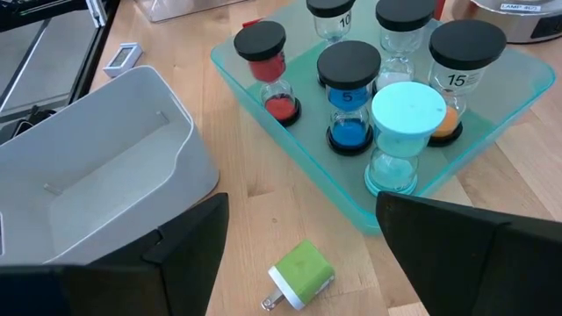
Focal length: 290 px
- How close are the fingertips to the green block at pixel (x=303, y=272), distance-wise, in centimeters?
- 11.2 cm
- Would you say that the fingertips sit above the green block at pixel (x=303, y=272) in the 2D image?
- yes
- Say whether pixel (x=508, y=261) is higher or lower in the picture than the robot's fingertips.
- lower
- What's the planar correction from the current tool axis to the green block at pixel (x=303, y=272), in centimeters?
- right: 0.6 cm, down: 9.2 cm
